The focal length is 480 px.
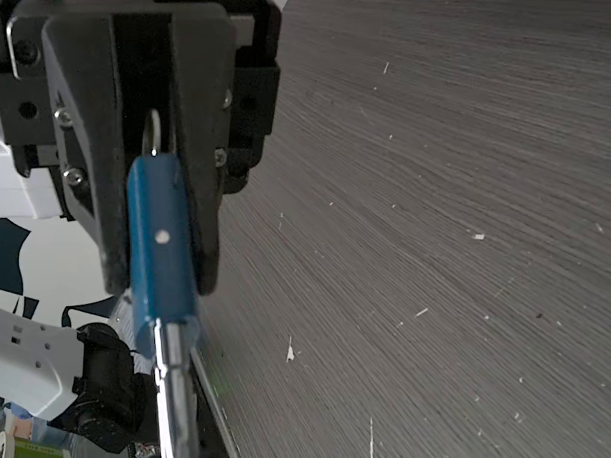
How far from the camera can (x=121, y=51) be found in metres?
0.14

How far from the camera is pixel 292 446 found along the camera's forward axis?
15.62 inches

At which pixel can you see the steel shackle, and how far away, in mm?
[172, 401], 87 mm

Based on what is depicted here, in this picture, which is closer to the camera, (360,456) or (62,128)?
(62,128)

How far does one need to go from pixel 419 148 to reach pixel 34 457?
0.67 m

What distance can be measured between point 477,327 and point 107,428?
0.32 metres

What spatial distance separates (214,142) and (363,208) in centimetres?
30.3

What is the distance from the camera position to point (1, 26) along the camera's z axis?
5.33 inches

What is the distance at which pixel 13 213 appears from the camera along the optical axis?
0.821ft

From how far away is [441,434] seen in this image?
0.32 meters

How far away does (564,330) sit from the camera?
287mm

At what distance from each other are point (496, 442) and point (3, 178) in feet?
0.98

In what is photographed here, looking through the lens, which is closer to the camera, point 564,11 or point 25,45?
point 25,45

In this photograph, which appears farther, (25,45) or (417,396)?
(417,396)

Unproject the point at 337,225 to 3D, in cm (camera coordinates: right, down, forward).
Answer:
(2.2, -0.3, 43.4)

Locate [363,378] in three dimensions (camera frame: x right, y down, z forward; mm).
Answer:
(35, 99, 367)

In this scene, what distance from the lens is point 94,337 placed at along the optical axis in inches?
16.63

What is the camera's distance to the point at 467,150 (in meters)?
0.36
